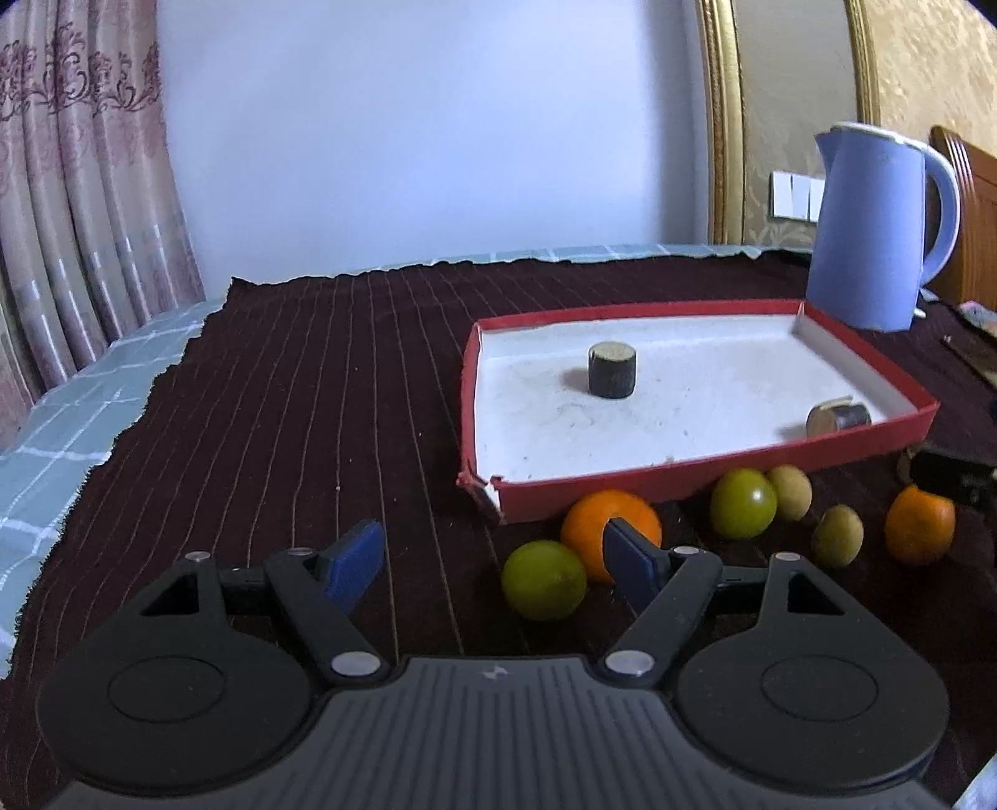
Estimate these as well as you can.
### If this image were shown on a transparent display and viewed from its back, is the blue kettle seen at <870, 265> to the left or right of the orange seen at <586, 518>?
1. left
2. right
1

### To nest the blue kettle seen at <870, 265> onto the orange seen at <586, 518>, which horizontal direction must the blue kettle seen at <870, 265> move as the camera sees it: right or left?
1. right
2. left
2

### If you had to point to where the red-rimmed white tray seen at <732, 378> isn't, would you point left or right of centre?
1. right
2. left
2

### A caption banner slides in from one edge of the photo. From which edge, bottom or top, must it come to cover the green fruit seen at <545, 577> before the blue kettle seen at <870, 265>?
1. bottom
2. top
1

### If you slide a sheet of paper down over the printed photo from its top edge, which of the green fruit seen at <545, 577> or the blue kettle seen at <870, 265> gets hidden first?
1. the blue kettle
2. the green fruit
1

